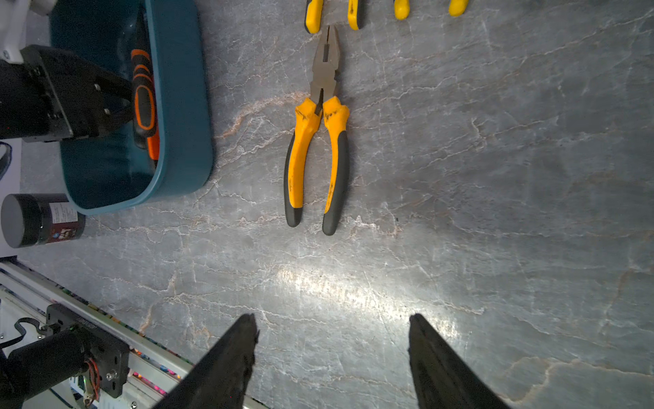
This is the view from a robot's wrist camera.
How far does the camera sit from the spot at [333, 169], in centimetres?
About 19.0 centimetres.
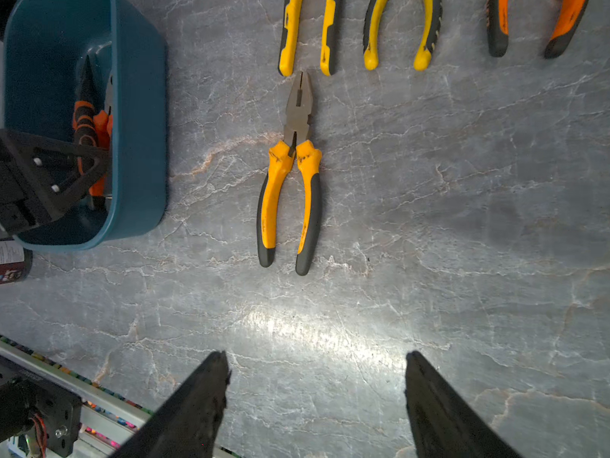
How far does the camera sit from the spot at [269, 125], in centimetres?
About 24.8 centimetres.
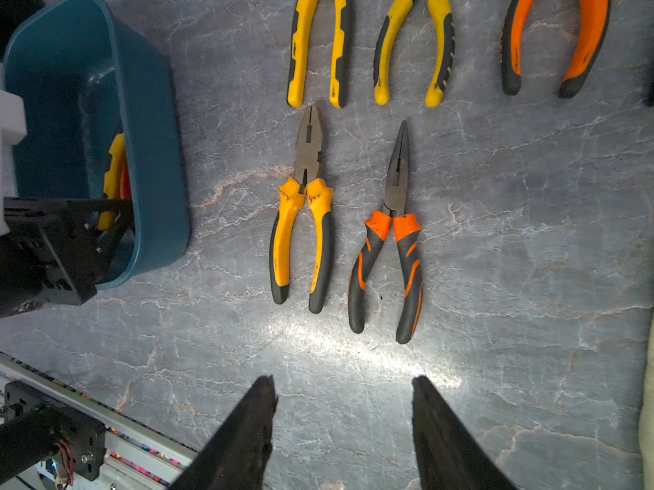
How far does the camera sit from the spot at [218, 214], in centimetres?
About 28.7 centimetres.
